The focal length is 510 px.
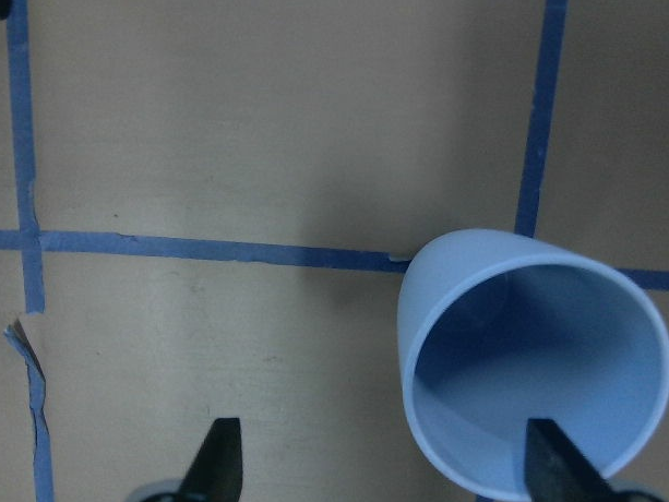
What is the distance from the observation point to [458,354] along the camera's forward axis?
0.242 m

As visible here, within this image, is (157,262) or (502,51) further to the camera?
(157,262)

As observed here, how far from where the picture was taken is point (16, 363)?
263mm

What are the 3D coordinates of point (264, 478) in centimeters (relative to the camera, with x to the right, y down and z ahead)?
(-3.8, 12.3, 27.4)

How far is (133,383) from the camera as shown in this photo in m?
0.264

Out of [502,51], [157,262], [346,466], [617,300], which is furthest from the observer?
[346,466]

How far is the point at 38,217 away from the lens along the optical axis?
0.811 ft

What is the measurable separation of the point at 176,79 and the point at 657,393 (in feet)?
0.738

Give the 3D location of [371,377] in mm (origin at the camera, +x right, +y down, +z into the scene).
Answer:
(19, 65, 262)

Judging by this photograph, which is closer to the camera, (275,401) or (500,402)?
(500,402)

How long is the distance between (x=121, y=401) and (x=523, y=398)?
19.9 cm

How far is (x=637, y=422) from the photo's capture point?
154mm

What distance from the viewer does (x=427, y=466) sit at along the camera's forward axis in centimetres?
27.2

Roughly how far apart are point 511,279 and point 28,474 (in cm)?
27.6

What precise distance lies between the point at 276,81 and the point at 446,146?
3.32 inches

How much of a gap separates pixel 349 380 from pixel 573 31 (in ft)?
0.646

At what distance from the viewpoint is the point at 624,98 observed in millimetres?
232

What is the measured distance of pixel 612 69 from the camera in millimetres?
229

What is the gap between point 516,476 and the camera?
0.164 metres

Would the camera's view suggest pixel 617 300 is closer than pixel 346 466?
Yes

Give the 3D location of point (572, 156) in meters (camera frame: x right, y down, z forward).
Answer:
(0.112, -0.045, 0.237)

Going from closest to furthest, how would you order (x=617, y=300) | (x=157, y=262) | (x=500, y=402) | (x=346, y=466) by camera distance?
(x=617, y=300) < (x=500, y=402) < (x=157, y=262) < (x=346, y=466)

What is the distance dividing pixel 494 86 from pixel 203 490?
0.666ft
